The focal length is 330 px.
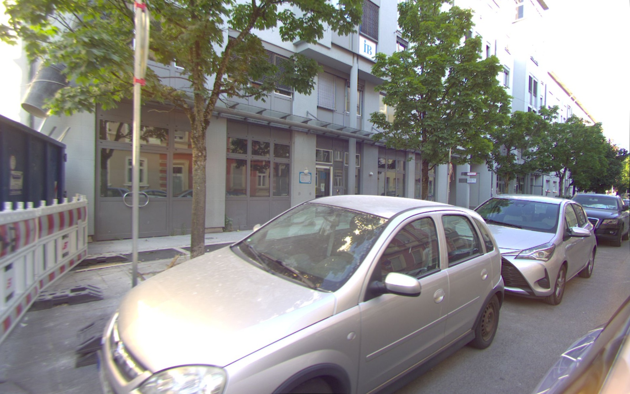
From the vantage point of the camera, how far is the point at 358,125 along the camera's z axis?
14.6m

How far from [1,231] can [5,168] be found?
6.35 feet

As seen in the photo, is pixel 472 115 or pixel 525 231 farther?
pixel 472 115

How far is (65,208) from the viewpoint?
466 cm

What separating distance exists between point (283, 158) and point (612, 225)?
10.9 m

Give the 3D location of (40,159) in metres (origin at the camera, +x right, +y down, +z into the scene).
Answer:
(-4.40, -0.53, 5.30)

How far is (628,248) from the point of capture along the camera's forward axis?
9.63m

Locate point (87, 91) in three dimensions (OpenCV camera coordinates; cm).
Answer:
(-299, -131, 436)

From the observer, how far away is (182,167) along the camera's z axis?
20214mm

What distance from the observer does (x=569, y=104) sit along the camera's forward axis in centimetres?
4392

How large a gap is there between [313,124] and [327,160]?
506 centimetres

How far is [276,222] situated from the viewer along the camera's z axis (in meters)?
2.98

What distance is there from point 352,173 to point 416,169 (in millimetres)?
6030

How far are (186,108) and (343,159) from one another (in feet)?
30.5

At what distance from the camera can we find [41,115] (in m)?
6.56

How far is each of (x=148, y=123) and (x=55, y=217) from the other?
16.5 feet

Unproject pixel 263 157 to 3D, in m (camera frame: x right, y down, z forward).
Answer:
(-1.61, -1.18, 11.25)

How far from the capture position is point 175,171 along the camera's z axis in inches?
835

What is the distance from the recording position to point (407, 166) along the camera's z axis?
17.3m

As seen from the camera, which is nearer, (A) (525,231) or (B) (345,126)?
(A) (525,231)

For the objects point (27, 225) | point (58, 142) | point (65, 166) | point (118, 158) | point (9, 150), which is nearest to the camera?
point (27, 225)

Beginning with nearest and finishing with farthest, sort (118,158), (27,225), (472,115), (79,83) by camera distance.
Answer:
(27,225) → (79,83) → (472,115) → (118,158)

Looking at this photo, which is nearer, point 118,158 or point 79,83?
point 79,83
